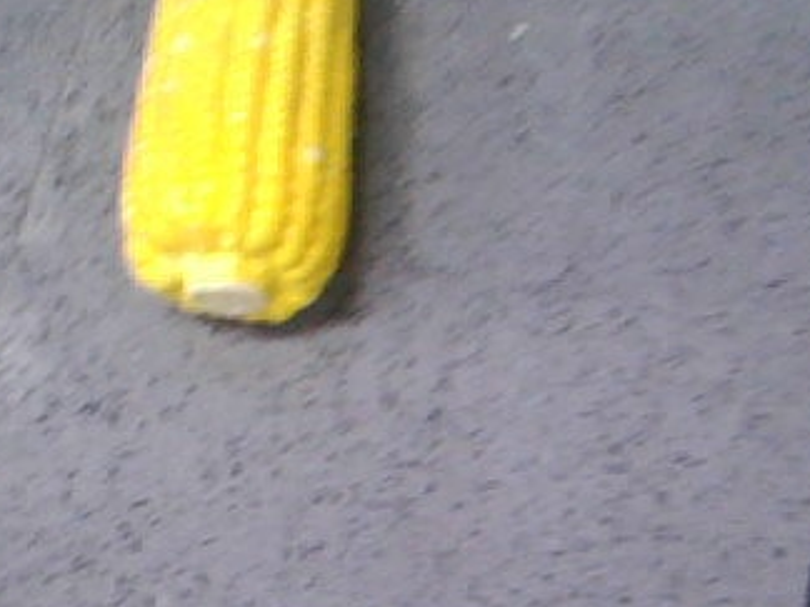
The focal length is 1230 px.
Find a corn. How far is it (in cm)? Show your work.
Location: (238, 166)
Opposite edges: (149, 49), (356, 61)
Apparent size = √((356 - 149)² + (61 - 49)²) = 207 px
Physical size ≈ 4.9 cm
Distance from the camera = focal length · physical size / apparent size = 1230 · 4.9 / 207 = 29.1 cm
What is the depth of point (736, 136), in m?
0.322
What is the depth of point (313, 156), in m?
0.274
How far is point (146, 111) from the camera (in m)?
0.281
